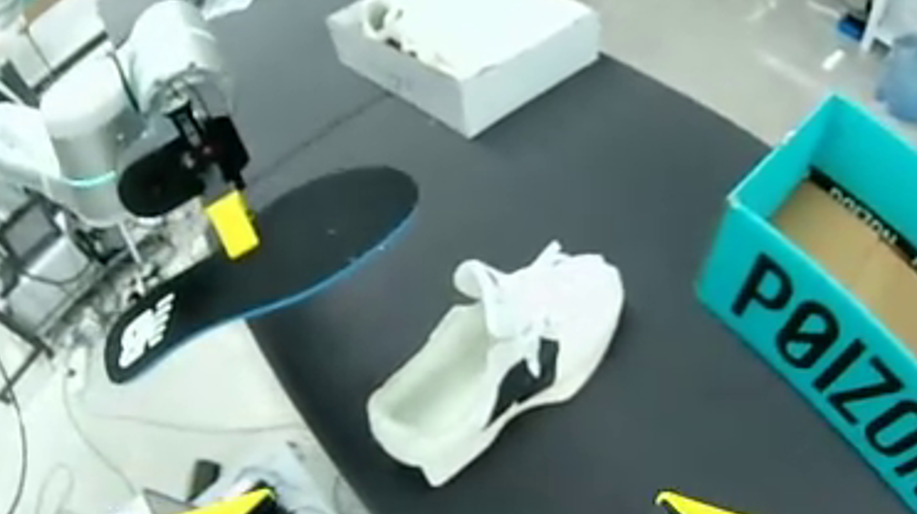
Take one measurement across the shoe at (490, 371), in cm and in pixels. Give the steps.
Actual span ≈ 25.0 cm
Edge pixels: (423, 472), (569, 255)
Apparent span = √((569 − 423)² + (472 − 255)²) = 262 px
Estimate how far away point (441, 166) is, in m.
0.70
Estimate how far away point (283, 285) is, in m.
0.31
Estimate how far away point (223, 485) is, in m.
1.19
